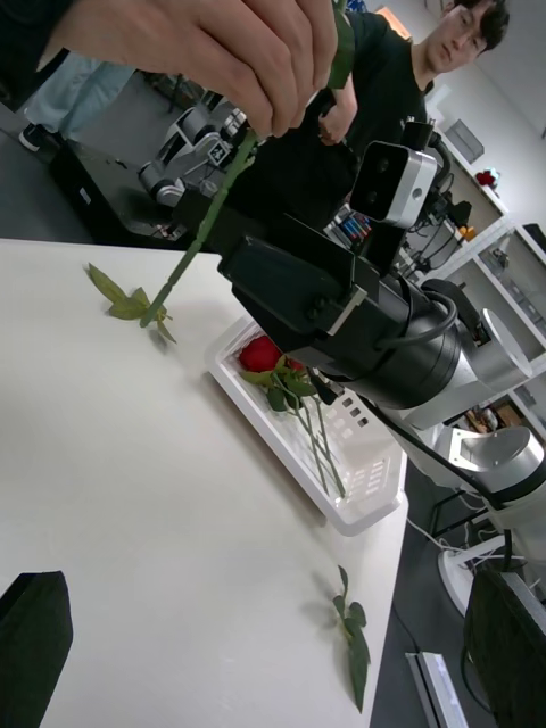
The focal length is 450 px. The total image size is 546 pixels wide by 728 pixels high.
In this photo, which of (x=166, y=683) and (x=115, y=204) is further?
(x=115, y=204)

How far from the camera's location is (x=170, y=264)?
0.841m

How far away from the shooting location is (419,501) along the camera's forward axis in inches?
126.54

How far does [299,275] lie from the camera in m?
0.213

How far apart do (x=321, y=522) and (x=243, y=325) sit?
0.328 meters

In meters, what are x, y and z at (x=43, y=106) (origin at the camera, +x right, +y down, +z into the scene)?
(-1.111, -1.267, 2.162)

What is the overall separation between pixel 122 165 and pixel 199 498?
238.2 centimetres

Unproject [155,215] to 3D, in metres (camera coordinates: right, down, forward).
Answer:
(-0.607, -0.785, 2.346)

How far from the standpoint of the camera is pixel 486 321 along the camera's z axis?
1.173 ft

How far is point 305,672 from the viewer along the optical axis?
487mm

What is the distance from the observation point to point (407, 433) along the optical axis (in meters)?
0.399

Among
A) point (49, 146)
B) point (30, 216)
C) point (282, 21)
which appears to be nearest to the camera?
point (282, 21)

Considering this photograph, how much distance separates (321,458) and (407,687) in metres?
1.631

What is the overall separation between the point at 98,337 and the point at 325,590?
1.485ft

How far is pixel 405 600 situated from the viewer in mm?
2266

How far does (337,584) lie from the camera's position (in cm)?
62.6

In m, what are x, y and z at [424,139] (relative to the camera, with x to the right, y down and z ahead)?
(0.091, -0.133, 0.262)

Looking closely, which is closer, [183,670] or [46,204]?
[183,670]

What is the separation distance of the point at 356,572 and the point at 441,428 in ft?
1.241

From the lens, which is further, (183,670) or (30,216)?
(30,216)

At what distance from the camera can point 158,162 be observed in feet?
7.426

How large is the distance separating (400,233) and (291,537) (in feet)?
1.540

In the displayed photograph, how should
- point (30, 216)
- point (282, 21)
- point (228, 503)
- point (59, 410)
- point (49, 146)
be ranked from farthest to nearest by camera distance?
1. point (49, 146)
2. point (30, 216)
3. point (228, 503)
4. point (59, 410)
5. point (282, 21)
